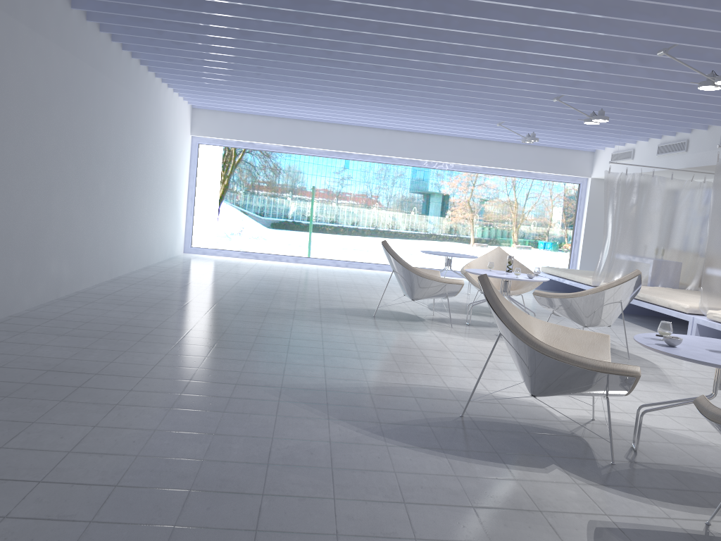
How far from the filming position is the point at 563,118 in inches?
318

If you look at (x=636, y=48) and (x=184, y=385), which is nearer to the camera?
(x=184, y=385)

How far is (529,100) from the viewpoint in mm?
7316

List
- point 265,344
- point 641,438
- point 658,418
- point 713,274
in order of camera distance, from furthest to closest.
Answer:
point 713,274 → point 265,344 → point 658,418 → point 641,438

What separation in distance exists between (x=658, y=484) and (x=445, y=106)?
646 cm

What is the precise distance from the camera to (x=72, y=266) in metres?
5.73

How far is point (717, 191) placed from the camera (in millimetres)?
6042

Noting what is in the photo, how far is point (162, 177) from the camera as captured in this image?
885 cm

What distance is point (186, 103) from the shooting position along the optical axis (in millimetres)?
9931

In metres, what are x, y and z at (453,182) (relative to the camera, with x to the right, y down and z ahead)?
(1.88, -1.79, 12.68)

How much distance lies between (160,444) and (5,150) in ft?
9.47

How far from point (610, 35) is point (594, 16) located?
19 centimetres

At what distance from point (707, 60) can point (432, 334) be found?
3112 mm

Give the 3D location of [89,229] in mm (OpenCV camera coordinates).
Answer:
(-2646, -395, 6086)

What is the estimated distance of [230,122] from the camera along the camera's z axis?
34.5 feet

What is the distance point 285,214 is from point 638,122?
688 centimetres

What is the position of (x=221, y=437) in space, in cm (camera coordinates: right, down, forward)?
(-59, 71, 267)

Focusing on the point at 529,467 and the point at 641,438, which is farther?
the point at 641,438

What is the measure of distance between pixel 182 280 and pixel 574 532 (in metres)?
5.99

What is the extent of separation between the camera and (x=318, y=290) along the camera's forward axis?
7.66 m

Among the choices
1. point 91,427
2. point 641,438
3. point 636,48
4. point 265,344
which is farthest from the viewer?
point 636,48

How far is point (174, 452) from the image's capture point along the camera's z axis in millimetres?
2459

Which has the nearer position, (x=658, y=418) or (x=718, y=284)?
(x=658, y=418)
